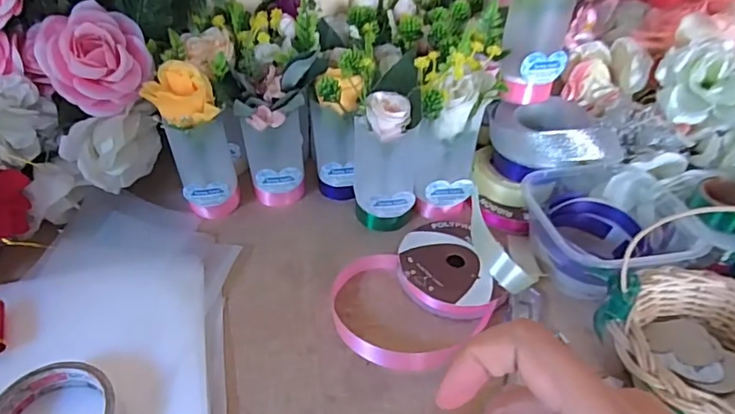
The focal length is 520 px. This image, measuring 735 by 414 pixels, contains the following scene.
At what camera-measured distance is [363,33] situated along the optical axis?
52.3 cm

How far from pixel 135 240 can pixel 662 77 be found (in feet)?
1.655

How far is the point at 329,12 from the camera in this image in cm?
57.7

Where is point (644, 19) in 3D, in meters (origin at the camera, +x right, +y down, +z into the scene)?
(0.262, -0.180, 0.540)

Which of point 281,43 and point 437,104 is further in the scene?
point 281,43

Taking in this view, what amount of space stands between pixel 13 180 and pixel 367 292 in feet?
1.091

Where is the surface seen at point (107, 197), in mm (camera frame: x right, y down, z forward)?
(-263, -10, 496)

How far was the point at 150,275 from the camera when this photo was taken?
1.444 ft

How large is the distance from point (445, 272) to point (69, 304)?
0.317m

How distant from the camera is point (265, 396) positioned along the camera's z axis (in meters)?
0.372

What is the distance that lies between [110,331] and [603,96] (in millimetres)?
504

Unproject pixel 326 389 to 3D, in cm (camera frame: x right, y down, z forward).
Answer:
(-3.2, 13.3, 37.9)

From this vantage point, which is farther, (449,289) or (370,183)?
(370,183)

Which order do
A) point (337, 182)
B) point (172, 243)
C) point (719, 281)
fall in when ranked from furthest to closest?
1. point (337, 182)
2. point (172, 243)
3. point (719, 281)

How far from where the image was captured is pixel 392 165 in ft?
1.591

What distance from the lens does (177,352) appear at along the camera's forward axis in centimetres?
38.7

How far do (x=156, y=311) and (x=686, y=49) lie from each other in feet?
1.655

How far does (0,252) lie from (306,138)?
12.61 inches

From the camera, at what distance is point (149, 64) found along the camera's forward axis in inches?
17.81

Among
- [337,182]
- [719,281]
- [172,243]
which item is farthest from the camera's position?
[337,182]

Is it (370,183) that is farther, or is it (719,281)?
(370,183)

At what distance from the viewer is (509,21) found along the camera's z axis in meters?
0.497

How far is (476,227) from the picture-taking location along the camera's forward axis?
17.80 inches
